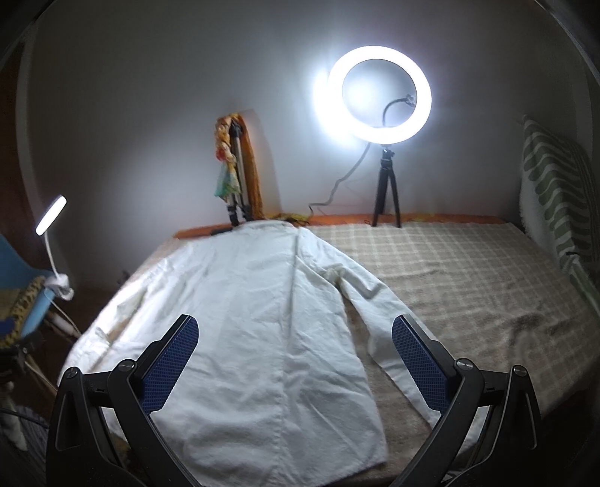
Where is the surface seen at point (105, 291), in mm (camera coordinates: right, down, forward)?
(-1137, 260, 1008)

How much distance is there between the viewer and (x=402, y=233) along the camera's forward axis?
0.538 metres

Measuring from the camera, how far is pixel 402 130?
0.455 metres

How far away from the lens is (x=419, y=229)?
54.7 centimetres

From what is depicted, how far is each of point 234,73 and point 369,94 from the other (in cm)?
36.7

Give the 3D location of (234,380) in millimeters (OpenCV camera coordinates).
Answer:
(-80, 173, 257)

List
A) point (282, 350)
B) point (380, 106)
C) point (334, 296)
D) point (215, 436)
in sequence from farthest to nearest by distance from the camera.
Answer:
point (380, 106)
point (334, 296)
point (282, 350)
point (215, 436)

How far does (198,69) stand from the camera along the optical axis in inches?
18.57

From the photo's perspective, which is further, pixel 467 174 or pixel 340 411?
pixel 467 174

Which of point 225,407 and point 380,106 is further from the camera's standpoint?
point 380,106

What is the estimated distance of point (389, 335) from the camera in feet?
0.888

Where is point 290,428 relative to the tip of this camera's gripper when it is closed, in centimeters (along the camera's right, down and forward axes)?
(-0.6, 16.3, 6.7)

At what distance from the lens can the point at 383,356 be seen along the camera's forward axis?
26.2cm

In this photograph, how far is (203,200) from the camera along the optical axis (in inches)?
27.18

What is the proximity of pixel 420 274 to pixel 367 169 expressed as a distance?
1.097 feet

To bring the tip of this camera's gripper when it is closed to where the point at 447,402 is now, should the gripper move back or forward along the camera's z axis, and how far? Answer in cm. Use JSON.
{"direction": "back", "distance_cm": 7.8}

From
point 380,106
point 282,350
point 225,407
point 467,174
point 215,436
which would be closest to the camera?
point 215,436

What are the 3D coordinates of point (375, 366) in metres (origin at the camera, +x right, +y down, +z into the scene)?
(0.103, 0.153, 0.257)

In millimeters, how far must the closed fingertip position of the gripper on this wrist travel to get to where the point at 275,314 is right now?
241

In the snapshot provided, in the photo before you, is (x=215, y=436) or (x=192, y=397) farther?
(x=192, y=397)

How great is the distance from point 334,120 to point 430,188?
1.147 feet

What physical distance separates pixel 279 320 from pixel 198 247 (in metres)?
0.370

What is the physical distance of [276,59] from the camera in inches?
17.98

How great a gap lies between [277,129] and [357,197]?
0.974 feet

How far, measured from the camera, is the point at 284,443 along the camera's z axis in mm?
182

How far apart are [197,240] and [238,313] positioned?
0.368m

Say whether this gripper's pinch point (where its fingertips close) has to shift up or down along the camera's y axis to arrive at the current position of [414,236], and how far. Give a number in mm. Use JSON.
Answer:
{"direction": "up", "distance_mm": 66}
